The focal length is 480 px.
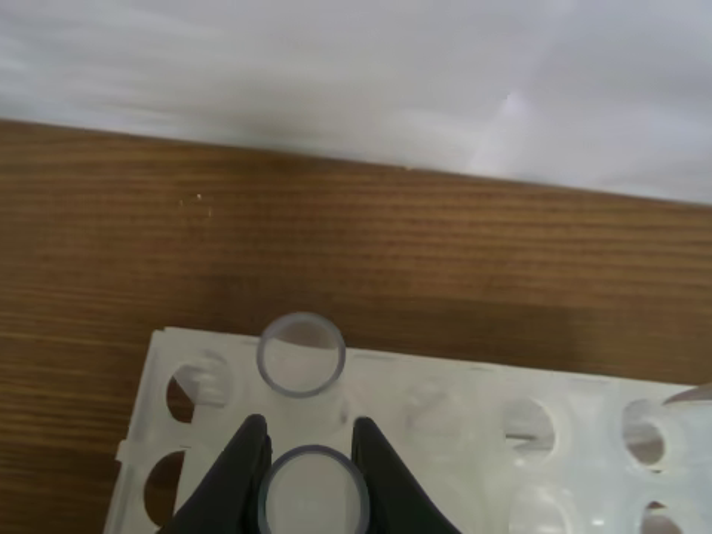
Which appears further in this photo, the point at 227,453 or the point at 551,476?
the point at 551,476

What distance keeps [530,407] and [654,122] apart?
19.3 cm

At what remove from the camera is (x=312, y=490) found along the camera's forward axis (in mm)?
75

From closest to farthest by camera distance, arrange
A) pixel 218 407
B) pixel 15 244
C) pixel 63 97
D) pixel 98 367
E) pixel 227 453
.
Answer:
1. pixel 227 453
2. pixel 218 407
3. pixel 98 367
4. pixel 15 244
5. pixel 63 97

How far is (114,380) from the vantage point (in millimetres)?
204

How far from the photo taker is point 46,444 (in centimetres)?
18.7

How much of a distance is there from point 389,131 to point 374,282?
0.083 meters

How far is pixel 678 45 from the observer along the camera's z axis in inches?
8.68

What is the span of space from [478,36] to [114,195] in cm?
19.6

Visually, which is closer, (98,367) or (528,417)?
(528,417)

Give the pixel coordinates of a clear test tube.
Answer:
(312,497)

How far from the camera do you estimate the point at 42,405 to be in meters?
0.194

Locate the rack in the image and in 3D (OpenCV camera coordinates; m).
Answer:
(467, 436), at (0.030, 0.046, 0.133)

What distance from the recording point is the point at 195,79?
236 millimetres

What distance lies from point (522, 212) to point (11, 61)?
0.285 m

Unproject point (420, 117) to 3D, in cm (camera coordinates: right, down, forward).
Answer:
(3.3, -7.7, 25.2)

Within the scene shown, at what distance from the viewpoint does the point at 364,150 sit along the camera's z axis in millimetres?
274

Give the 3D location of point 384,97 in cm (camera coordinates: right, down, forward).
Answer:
(1.4, -8.5, 24.2)

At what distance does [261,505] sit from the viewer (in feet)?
0.236
